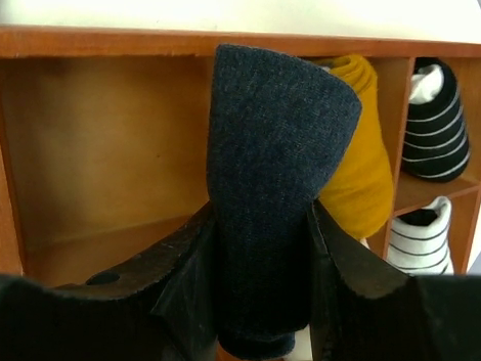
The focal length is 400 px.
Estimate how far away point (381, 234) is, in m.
0.208
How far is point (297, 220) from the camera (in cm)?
11.9
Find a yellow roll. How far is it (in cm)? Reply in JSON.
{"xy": [358, 193], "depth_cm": 17.2}
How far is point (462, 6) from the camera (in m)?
0.268
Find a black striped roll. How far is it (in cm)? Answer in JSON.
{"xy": [436, 144], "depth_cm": 21.9}
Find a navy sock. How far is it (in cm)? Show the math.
Location: (283, 117)
Opposite edges: (259, 359), (291, 56)
Size in pixels = √((291 - 259)² + (359 - 56)²) = 305 px
Actual size ≈ 8.8 cm
Distance = focal length · actual size / size in pixels = 400 · 8.8 / 305 = 11.5 cm
